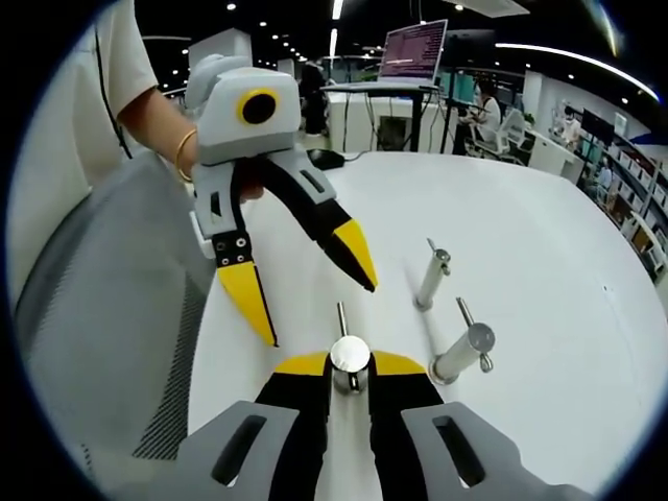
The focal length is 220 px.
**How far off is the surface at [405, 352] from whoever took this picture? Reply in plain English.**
Around 0.161 m.

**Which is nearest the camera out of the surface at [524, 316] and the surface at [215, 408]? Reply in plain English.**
Pretty sure it's the surface at [215, 408].

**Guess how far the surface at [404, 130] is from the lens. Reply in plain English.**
1.928 m, roughly.

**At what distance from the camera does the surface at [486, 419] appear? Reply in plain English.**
Roughly 0.109 m from the viewpoint.

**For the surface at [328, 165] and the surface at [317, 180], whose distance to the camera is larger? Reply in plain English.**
The surface at [328, 165], I'd say.

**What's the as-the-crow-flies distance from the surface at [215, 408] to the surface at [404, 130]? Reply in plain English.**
Looks like 2.378 m.

